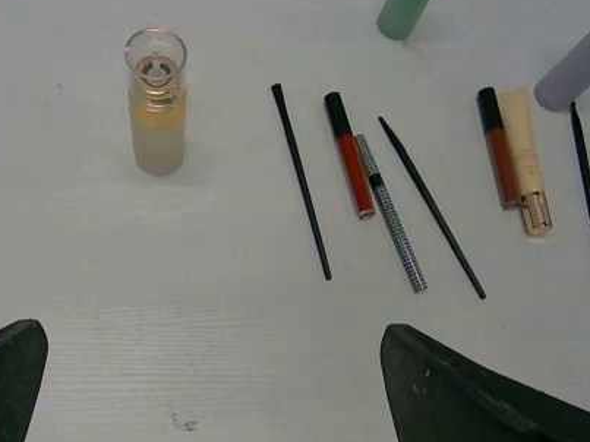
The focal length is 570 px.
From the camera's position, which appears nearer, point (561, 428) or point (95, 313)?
point (561, 428)

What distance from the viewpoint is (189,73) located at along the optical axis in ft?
1.48

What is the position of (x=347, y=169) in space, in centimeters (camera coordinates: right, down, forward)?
(3.8, -3.8, 43.8)

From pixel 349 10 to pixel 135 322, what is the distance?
1.042 ft

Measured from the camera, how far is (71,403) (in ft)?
1.12

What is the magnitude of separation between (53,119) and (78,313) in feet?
0.49

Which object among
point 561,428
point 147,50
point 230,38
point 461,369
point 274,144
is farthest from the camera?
point 230,38

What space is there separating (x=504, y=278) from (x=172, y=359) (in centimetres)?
25.0

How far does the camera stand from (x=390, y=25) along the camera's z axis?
1.617 feet

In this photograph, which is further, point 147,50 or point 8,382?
point 147,50

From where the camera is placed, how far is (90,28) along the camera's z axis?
0.45m

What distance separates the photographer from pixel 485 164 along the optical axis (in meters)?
0.47

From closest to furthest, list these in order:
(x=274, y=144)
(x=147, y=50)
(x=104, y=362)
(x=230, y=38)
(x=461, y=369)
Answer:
(x=461, y=369)
(x=147, y=50)
(x=104, y=362)
(x=274, y=144)
(x=230, y=38)

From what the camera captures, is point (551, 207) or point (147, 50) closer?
point (147, 50)

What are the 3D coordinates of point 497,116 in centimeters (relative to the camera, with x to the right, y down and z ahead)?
(15.9, -8.2, 47.9)

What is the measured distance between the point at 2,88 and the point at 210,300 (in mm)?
224

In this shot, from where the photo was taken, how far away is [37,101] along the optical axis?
16.38 inches

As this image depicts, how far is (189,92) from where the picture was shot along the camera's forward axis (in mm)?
444

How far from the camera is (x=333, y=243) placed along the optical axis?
0.42 meters

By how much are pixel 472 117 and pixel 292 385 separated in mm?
265

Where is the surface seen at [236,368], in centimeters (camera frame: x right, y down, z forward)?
(-3.9, 9.8, 37.2)

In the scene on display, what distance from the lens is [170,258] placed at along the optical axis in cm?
39.1

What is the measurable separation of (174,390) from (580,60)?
1.263 feet
